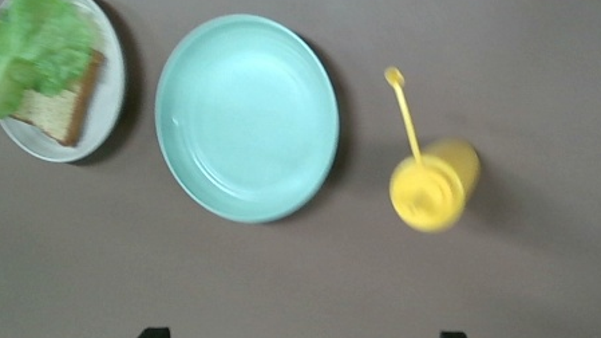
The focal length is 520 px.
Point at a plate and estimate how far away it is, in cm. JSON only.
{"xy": [246, 102], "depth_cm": 52.0}
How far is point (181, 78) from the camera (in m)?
0.53
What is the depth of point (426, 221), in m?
0.33
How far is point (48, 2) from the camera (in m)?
0.55
